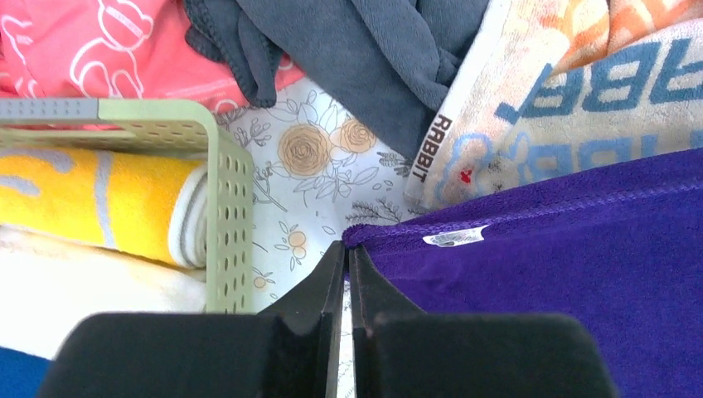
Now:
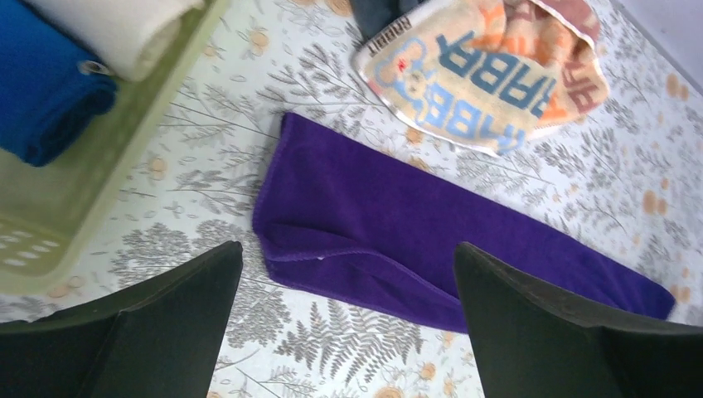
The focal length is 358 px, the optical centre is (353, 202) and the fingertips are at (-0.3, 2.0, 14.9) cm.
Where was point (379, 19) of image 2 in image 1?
[410, 129]
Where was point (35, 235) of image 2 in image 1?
out of view
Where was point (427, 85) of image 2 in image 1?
[516, 165]
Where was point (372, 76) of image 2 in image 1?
[435, 202]
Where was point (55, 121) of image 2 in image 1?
out of view
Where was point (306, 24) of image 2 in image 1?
[333, 189]
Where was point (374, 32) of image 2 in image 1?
[413, 150]
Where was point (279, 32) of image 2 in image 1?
[312, 218]
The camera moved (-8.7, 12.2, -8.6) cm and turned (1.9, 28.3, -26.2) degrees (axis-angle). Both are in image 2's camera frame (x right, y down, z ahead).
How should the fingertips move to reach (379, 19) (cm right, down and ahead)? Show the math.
Same point in image 1: (410, 129)
Lens distortion: small
With the camera's turn undone = (410, 129) rotated by (-1.9, -28.3, 26.2) degrees = (260, 132)
Disparity in x = 260 - 379 = -119 px
Pixels from centre = 260 - 353 = -93 px
Depth = (focal length × move right - pixels from centre × move ahead) / disparity = (358 × (-8.7) - (-93) × (-8.6)) / (-119) = (-3114.6 - 799.8) / (-119) = -3914.4 / (-119) = 32.9 cm
Right of the camera ≈ 2.4 cm
Down from the camera ≈ -17.0 cm
Offset = (right, down, depth) - fingertips = (2.4, -17.0, 32.9) - (-0.3, 2.0, 14.9) = (2.7, -19.0, 18.0) cm
Between the fingers? no
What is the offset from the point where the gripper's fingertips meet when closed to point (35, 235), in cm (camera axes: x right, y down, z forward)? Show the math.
Same point in image 1: out of view, so can't triangulate
Depth ≈ 22.5 cm
Right of the camera ≈ -20.3 cm
Down from the camera ≈ 2.1 cm
Offset = (right, down, depth) - fingertips = (-20.3, 2.1, 22.5) - (-0.3, 2.0, 14.9) = (-20.0, 0.1, 7.6) cm
Between the fingers? no
